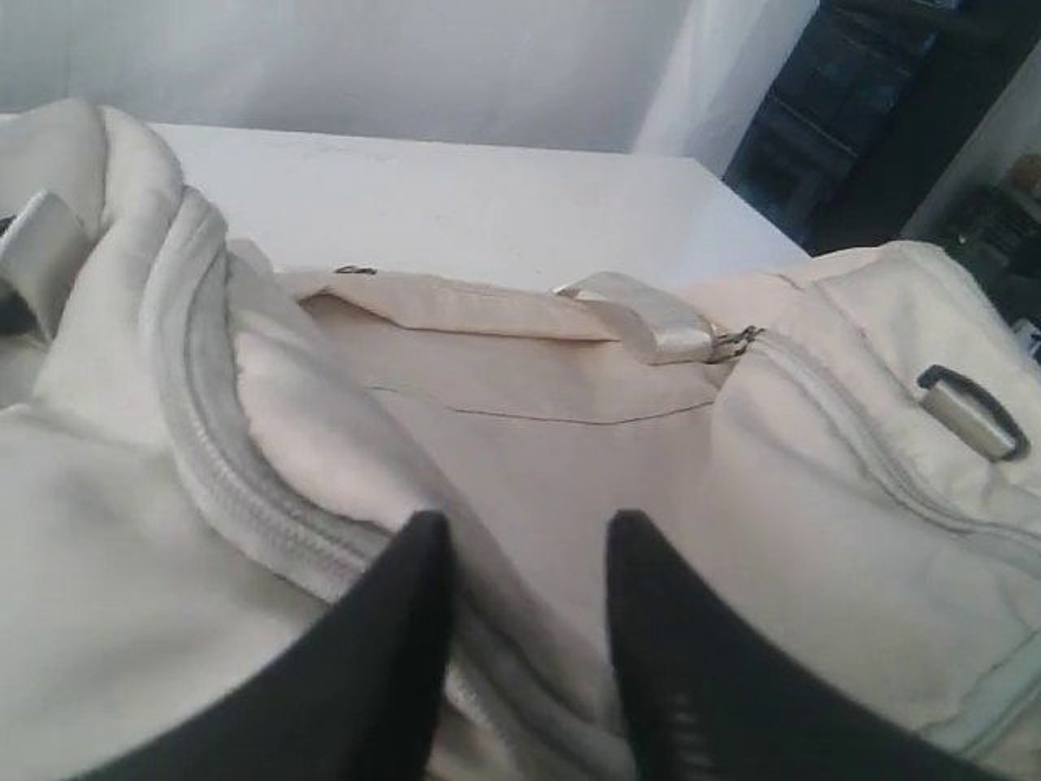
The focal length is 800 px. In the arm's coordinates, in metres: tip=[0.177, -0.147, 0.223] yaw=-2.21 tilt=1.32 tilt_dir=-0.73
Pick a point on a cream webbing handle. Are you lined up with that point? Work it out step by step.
Cream webbing handle: at (659, 329)
Where the gripper would land if it went straight down: below the picture
Error right in the picture ~ 0.108 m
Error up in the picture ~ 0.256 m
Picture right, in the arm's axes = (cos(yaw), sin(yaw)) = (cos(-2.21), sin(-2.21)) = (-0.597, -0.803)
Picture up, in the arm's axes = (-sin(yaw), cos(yaw)) = (0.803, -0.597)
Move = error right * picture right + error up * picture up = 0.108 * (-0.597, -0.803) + 0.256 * (0.803, -0.597) = (0.141, -0.240) m
New position = tip + move = (0.177, -0.147) + (0.141, -0.240) = (0.318, -0.387) m
Length of the move = sqrt(0.141**2 + (-0.240)**2) = 0.278 m
Lined up (within 0.02 m)? 0.278 >= 0.02, so no
